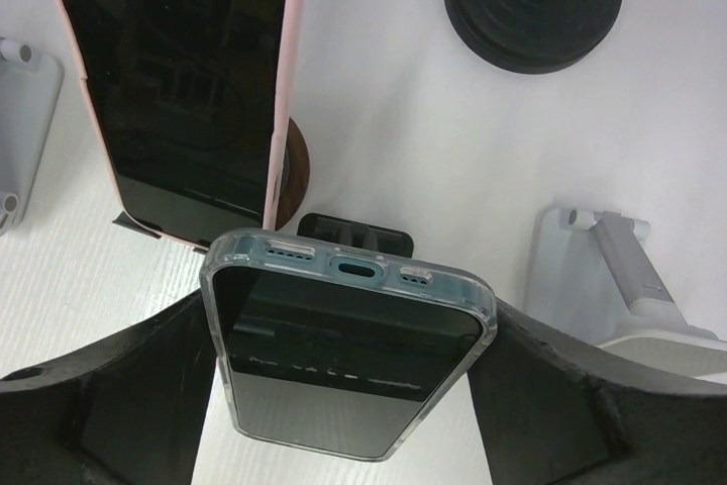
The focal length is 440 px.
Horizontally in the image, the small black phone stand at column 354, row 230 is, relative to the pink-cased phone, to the right.
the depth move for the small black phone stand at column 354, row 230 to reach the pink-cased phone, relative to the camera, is closer
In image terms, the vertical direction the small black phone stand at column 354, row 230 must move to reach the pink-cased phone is up.
